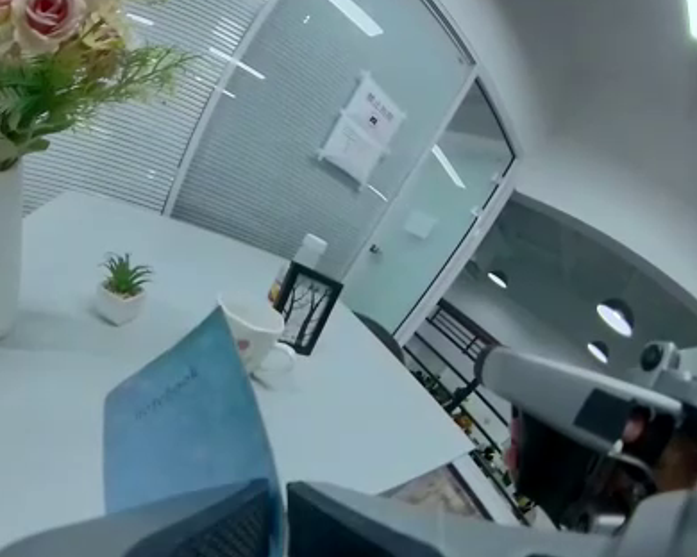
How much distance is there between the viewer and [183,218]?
1054 millimetres

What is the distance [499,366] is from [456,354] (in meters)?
2.765

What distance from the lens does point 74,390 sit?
154mm

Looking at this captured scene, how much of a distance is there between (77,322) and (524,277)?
16.060 ft

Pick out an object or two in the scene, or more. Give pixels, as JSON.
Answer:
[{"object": "notebook", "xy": [179, 420]}]

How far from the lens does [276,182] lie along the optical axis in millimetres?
1247

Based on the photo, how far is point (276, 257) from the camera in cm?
109.2

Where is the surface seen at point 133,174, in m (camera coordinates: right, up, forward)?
(-0.800, 0.466, 0.853)

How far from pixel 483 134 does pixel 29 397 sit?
9.155 feet

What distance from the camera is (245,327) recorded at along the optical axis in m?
0.294

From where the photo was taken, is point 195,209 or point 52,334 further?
point 195,209

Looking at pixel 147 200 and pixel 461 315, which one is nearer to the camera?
pixel 147 200

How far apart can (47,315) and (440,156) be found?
249.1 cm

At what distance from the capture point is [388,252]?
8.581 feet

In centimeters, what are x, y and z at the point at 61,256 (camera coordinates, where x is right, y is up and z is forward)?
(-47.2, 7.3, 30.6)

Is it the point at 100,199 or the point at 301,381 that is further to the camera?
the point at 100,199

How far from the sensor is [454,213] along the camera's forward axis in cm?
238.4

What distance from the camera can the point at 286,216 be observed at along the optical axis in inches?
53.18
